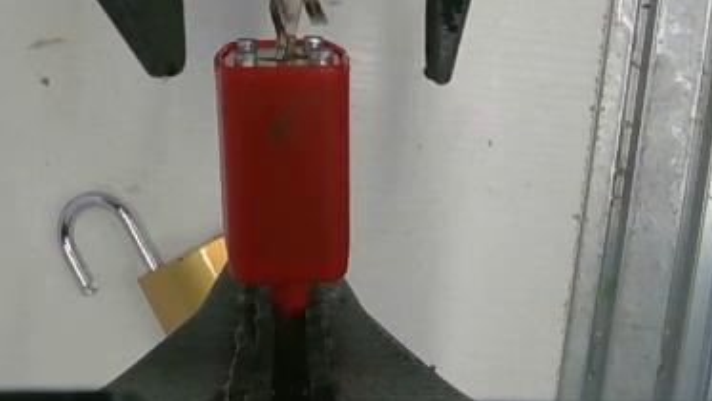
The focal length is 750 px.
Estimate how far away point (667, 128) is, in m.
0.309
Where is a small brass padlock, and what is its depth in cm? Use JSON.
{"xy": [178, 285], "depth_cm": 31.2}
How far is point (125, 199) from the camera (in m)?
0.326
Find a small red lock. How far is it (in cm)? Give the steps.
Location: (283, 107)
Edge pixels: (222, 173), (348, 173)
Apparent size = 348 - 222 = 126 px
Real size ~ 1.7 cm
Depth = focal length * real size / apparent size = 750 * 1.7 / 126 = 10.1 cm
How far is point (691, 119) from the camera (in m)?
0.308
